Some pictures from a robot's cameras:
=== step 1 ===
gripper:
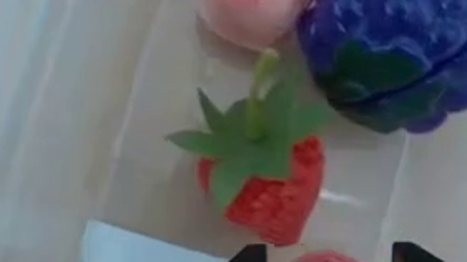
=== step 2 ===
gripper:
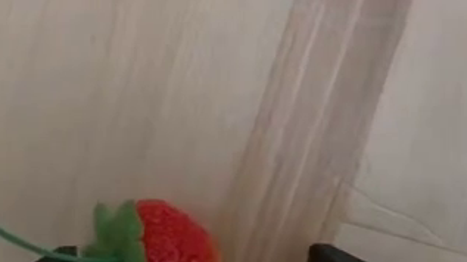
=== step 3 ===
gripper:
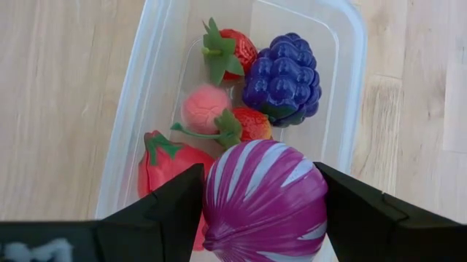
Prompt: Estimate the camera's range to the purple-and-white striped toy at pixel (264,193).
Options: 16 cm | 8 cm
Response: 8 cm

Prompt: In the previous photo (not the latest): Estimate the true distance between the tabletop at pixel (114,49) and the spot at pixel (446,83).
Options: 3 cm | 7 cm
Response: 7 cm

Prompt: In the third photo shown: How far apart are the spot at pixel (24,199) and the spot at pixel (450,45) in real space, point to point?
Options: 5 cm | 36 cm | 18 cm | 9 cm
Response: 36 cm

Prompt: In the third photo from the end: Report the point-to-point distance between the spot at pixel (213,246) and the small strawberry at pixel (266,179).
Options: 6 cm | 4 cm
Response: 4 cm

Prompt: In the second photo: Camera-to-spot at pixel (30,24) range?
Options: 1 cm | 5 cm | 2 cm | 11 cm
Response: 11 cm

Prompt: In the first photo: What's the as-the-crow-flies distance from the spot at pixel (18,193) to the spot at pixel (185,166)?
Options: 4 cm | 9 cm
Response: 4 cm

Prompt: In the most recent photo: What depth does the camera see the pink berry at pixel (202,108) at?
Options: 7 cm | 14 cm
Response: 14 cm

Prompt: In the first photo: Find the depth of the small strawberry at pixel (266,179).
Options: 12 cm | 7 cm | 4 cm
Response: 12 cm

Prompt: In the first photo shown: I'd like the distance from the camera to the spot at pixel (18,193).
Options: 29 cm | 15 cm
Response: 15 cm

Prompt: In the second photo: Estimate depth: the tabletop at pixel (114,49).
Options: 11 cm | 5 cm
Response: 11 cm

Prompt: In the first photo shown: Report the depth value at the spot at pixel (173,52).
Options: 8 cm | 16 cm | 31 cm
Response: 16 cm

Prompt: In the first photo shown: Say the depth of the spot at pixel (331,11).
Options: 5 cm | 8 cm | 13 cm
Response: 13 cm

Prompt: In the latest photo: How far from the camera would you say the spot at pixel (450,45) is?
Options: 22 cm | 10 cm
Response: 22 cm

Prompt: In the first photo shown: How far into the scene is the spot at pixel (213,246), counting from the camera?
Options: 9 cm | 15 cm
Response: 15 cm

